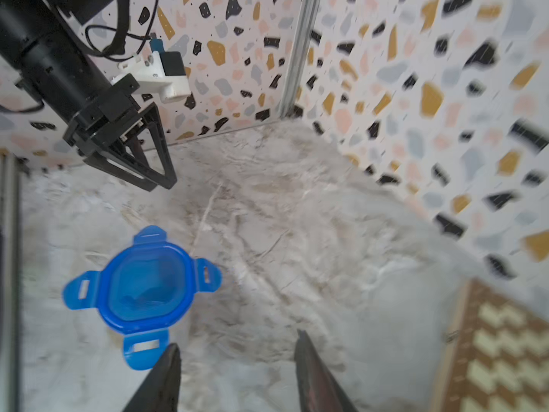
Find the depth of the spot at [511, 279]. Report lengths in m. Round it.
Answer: 0.54 m
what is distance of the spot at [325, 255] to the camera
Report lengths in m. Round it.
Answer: 0.47 m
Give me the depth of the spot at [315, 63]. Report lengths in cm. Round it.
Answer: 74 cm
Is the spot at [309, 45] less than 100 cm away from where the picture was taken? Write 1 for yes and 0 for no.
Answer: 1
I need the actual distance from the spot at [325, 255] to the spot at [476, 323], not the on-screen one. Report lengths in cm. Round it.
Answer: 22 cm
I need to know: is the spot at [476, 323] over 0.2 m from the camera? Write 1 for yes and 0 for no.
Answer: 1
